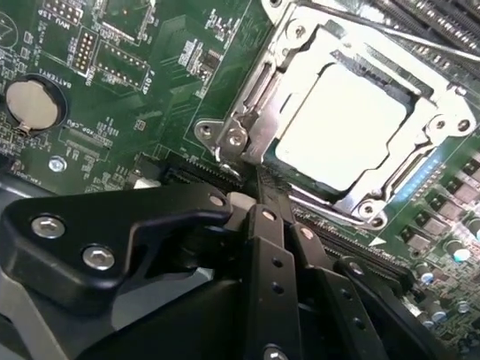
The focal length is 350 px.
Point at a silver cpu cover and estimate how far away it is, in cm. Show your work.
Pixel: (355, 112)
Edges: (305, 174), (389, 39)
Apparent size = √((389 - 305)² + (174 - 39)²) = 159 px
Real size ≈ 6.0 cm
Depth = focal length · real size / apparent size = 350 · 6.0 / 159 = 13.2 cm
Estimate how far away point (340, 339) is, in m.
0.08
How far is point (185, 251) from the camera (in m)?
0.10
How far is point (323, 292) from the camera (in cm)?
9.3
